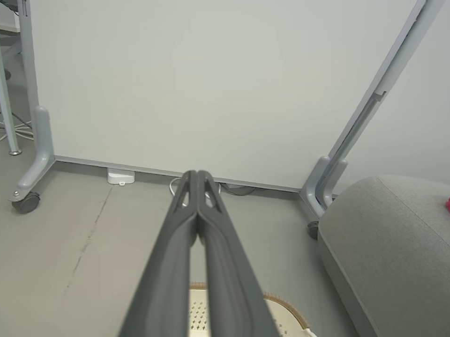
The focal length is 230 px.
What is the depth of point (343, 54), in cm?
63.8
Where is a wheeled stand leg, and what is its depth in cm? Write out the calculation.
Position in the image: (25, 199)
Opposite edges: (21, 212), (49, 120)
Size in pixels = √((49 - 21)² + (212 - 120)²) = 96 px
Actual size ≈ 27.7 cm
Depth = focal length × actual size / size in pixels = 230 × 27.7 / 96 = 66.4 cm
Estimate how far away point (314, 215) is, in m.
0.835
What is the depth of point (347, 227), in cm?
57.1
